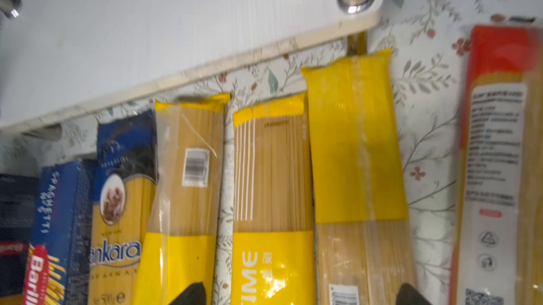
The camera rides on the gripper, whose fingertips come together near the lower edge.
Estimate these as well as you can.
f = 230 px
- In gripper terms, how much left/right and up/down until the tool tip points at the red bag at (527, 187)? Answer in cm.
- Right: 16.6 cm, then up: 0.3 cm.
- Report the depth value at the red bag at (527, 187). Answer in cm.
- Approximately 16.3 cm.
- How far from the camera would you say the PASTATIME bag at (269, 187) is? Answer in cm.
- Approximately 22.2 cm.
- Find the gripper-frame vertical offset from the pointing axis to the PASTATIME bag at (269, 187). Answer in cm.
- Down: 2.8 cm.
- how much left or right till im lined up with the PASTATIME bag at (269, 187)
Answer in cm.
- Left: 2.9 cm.
